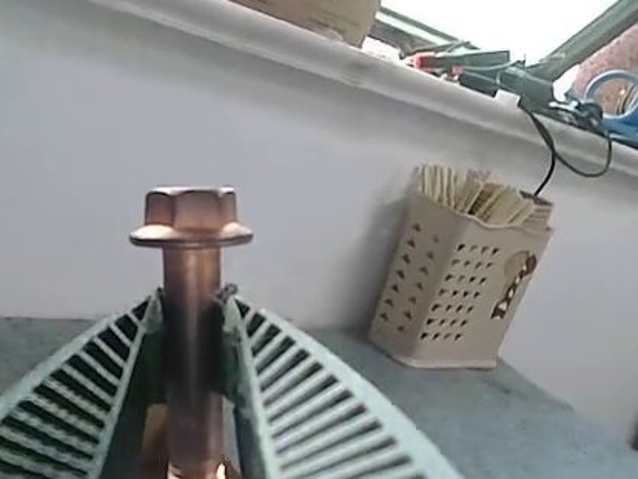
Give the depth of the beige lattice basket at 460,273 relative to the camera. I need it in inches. About 23.6 inches.
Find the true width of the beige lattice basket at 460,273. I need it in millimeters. It measures about 127 millimeters.
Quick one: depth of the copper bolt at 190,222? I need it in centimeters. Roughly 11.7 centimeters from the viewpoint.
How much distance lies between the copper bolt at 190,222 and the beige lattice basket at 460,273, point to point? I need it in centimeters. My estimate is 52.9 centimeters.
